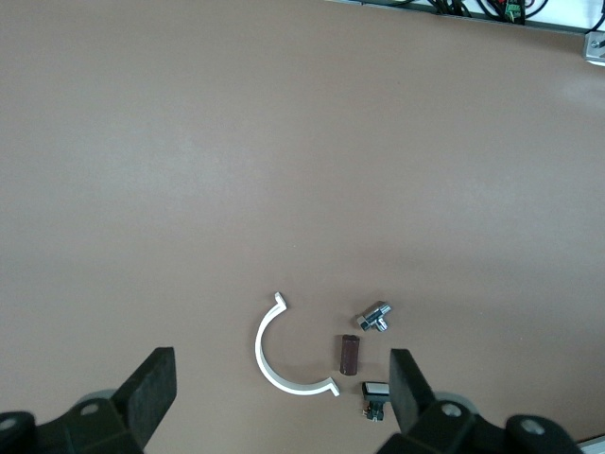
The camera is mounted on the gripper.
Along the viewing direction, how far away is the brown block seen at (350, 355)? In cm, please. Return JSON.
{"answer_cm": 60.8}

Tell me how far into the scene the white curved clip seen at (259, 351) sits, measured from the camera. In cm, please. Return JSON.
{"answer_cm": 61.4}

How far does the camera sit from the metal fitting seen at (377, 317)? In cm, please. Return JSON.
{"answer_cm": 61.1}

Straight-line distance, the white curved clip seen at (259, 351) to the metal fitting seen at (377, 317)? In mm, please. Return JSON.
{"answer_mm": 206}

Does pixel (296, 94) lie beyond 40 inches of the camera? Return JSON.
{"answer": false}

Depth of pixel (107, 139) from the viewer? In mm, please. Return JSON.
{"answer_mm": 602}

